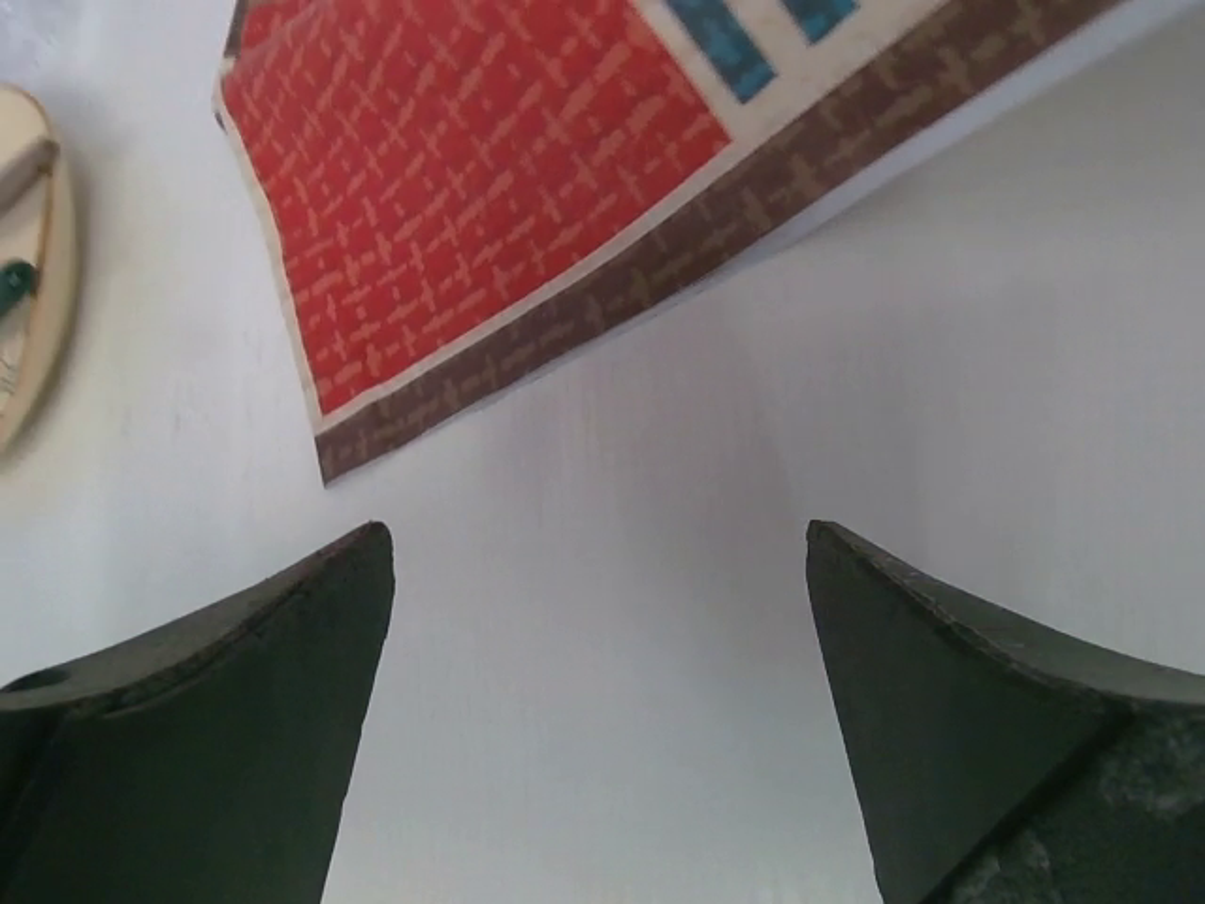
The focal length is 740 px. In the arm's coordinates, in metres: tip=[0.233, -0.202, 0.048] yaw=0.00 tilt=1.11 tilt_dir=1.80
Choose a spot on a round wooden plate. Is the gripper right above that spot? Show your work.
Round wooden plate: at (27, 245)
Going straight down, the gripper lands at: (658, 552)
Error right in the picture ≈ -0.274 m
Error up in the picture ≈ 0.135 m
Picture right, in the arm's axes = (cos(yaw), sin(yaw)) = (cos(0.00), sin(0.00)) = (1.000, 0.000)
Picture up, in the arm's axes = (-sin(yaw), cos(yaw)) = (0.000, 1.000)
Move = error right · picture right + error up · picture up = -0.274 · (1.000, 0.000) + 0.135 · (0.000, 1.000) = (-0.274, 0.135) m
Goal = tip + move = (0.233, -0.202) + (-0.274, 0.135) = (-0.041, -0.067) m
Length of the move = √((-0.274)² + 0.135²) = 0.305 m
Lined up (within 0.02 m)? 0.305 ≥ 0.02, so no
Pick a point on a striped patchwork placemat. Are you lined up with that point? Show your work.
Striped patchwork placemat: at (471, 170)
Going straight down, the gripper lands at: (658, 552)
Error right in the picture ≈ -0.057 m
Error up in the picture ≈ 0.117 m
Picture right, in the arm's axes = (cos(yaw), sin(yaw)) = (cos(0.00), sin(0.00)) = (1.000, 0.000)
Picture up, in the arm's axes = (-sin(yaw), cos(yaw)) = (0.000, 1.000)
Move = error right · picture right + error up · picture up = -0.057 · (1.000, 0.000) + 0.117 · (0.000, 1.000) = (-0.057, 0.117) m
Goal = tip + move = (0.233, -0.202) + (-0.057, 0.117) = (0.176, -0.085) m
Length of the move = √((-0.057)² + 0.117²) = 0.130 m
Lined up (within 0.02 m)? 0.130 ≥ 0.02, so no
